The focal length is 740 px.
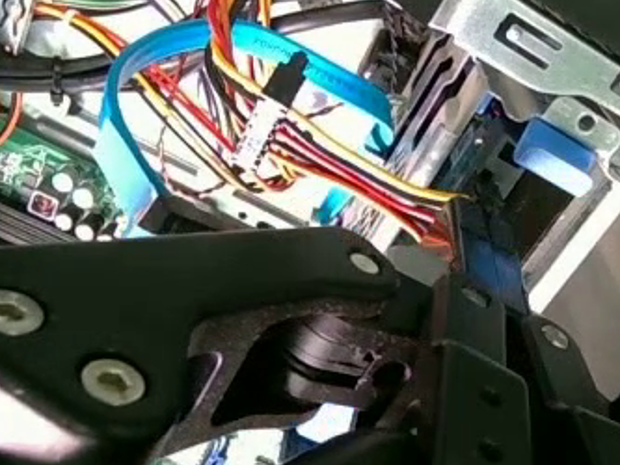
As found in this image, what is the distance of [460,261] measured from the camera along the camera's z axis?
0.137 m

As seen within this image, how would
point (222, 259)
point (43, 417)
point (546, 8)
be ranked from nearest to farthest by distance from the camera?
1. point (43, 417)
2. point (222, 259)
3. point (546, 8)

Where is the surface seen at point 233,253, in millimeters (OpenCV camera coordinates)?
(-10, 3, 102)

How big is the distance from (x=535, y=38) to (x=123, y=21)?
211 millimetres

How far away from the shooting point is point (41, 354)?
0.073 m

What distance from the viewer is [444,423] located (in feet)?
0.268

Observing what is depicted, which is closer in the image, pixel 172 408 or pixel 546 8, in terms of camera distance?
pixel 172 408

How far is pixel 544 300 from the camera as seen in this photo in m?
0.170

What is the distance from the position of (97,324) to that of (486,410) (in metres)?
0.046

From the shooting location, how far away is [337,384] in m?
0.112

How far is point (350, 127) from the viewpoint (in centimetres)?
30.5

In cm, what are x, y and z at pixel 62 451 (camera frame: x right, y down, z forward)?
(-2.2, 2.0, 6.9)

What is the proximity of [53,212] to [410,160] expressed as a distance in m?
0.194

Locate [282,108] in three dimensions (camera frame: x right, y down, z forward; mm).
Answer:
(-5, -24, 147)

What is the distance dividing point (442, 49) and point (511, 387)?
162 mm

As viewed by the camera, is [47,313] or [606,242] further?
[606,242]

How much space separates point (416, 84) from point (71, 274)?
0.173 metres

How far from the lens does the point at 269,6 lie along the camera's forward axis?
22.7cm

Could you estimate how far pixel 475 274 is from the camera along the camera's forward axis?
0.437 ft

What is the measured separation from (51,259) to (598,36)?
9.5 cm

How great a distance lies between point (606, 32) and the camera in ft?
0.409

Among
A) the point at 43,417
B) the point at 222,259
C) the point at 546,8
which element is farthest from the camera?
the point at 546,8

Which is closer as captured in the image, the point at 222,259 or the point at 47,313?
the point at 47,313
